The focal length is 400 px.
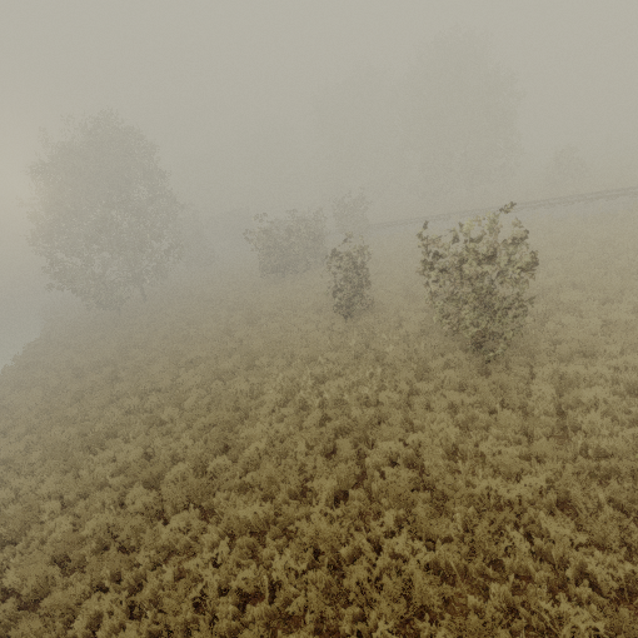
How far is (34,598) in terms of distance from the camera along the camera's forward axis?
7.13 m

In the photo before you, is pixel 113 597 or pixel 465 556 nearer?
pixel 465 556

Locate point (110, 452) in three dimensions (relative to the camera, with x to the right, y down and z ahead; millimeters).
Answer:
(-6174, 3963, 11384)

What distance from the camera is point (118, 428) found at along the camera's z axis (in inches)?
511

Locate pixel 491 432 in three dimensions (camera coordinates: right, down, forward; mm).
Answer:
(3575, 2388, 8341)

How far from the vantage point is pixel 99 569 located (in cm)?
723

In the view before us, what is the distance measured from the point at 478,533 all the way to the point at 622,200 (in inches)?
915

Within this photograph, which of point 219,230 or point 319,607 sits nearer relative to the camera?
point 319,607

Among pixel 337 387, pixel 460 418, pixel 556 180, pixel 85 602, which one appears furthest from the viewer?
pixel 556 180

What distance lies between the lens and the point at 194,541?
25.5 feet

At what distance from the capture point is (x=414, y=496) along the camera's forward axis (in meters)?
6.77

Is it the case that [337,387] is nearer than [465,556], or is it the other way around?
[465,556]

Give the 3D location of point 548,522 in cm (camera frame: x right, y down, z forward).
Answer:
(337, 301, 582)

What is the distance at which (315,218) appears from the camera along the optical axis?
3190cm

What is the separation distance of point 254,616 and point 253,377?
26.7 feet

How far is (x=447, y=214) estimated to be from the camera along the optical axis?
32.9 m

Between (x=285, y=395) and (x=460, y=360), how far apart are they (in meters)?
5.12

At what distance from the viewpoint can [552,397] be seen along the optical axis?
9227 millimetres

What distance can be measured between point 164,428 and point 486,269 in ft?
32.2

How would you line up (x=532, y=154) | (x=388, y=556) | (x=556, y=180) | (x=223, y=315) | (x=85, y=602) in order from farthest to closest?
(x=532, y=154), (x=556, y=180), (x=223, y=315), (x=85, y=602), (x=388, y=556)
